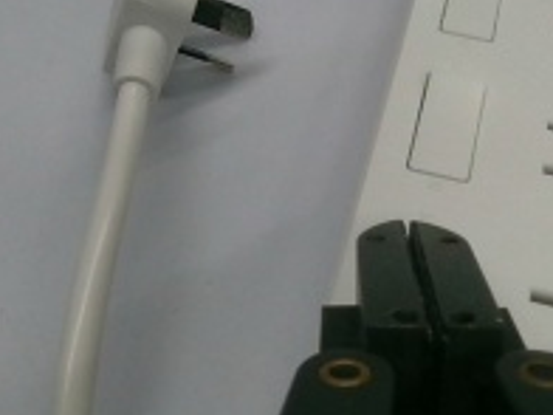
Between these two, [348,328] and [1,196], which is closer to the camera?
[348,328]

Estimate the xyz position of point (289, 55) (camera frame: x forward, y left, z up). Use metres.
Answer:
(0.185, -0.004, 0.045)

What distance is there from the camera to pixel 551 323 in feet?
0.366

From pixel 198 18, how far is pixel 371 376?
0.402ft

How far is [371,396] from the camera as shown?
67 mm

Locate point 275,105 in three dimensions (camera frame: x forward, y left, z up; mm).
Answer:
(175, 0, 28)

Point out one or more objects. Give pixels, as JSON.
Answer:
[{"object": "white cord", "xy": [94, 283]}]

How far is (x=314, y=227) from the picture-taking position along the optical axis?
0.154 metres

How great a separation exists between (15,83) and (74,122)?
2.3 cm

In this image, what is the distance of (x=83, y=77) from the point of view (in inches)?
7.19

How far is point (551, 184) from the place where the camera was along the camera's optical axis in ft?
0.420

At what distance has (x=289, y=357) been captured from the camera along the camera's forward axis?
13.6 cm

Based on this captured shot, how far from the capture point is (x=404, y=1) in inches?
7.71

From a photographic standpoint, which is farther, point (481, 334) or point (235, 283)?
point (235, 283)

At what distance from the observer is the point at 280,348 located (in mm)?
138

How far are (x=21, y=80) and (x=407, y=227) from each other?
124 mm

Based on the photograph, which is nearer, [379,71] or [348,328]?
[348,328]

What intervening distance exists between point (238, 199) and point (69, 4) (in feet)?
0.293
